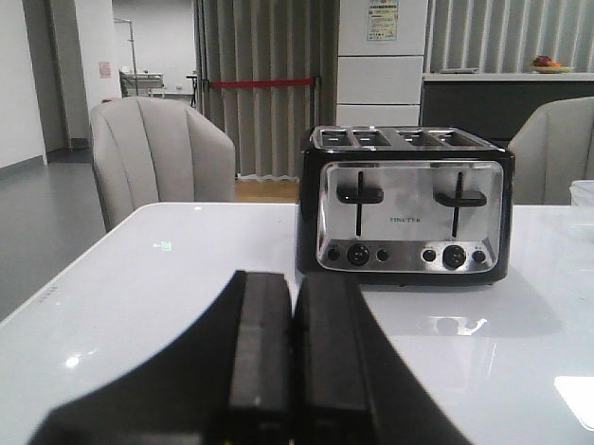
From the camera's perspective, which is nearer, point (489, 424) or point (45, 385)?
point (489, 424)

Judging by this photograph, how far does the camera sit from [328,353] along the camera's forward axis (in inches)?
3.32

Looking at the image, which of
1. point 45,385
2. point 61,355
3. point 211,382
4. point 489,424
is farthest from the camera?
point 61,355

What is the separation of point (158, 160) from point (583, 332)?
1.31m

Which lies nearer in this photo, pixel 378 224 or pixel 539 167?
pixel 378 224

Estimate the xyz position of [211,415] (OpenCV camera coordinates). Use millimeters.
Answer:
(-12, 27, 66)

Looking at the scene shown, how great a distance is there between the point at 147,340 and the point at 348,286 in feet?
1.39

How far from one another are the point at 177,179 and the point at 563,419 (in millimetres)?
1366

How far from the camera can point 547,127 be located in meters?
1.63

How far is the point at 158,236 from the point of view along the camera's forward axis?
77.6 centimetres

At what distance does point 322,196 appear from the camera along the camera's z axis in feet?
1.82

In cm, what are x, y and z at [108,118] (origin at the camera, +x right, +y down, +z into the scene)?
(-56.6, -31.2, 138.8)

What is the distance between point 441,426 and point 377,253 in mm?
509

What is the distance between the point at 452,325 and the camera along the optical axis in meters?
0.51

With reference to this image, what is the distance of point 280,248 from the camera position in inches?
28.50

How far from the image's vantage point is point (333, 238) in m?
0.57

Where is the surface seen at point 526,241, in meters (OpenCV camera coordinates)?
(0.364, 0.030, 0.747)

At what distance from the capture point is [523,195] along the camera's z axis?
166.0 cm

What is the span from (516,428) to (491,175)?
0.28 metres

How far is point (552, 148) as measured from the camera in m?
1.63

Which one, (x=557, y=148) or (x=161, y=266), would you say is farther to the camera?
(x=557, y=148)

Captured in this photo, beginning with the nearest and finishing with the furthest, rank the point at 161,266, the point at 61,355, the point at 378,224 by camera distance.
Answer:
1. the point at 61,355
2. the point at 378,224
3. the point at 161,266

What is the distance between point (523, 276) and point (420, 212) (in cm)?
18.9
